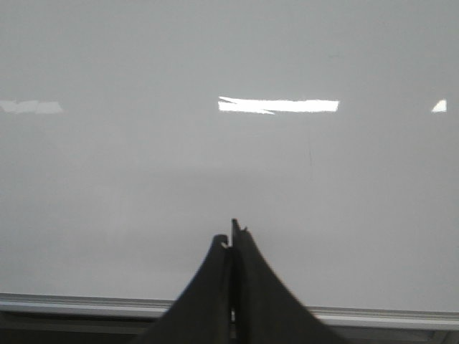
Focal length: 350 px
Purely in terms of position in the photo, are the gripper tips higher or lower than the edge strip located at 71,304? higher
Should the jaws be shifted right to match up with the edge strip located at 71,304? no
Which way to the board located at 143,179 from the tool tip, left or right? left
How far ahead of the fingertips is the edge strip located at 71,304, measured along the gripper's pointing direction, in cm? 20 cm
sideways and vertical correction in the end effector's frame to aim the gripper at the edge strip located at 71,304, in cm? 17 cm left, 20 cm down
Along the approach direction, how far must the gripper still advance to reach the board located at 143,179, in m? 0.23 m
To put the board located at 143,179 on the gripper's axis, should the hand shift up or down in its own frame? down
